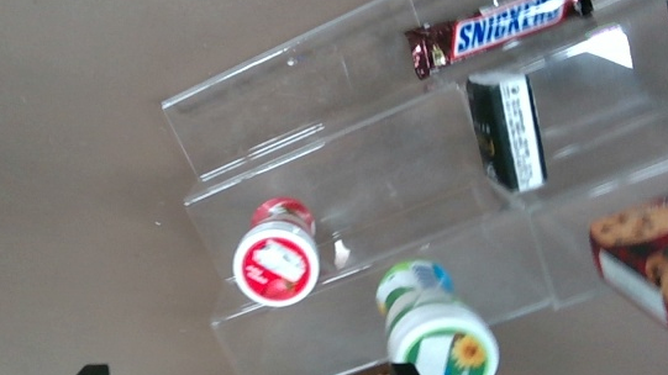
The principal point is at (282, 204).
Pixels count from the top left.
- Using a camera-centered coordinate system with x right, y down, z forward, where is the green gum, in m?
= (0.082, 0.074, 0.248)
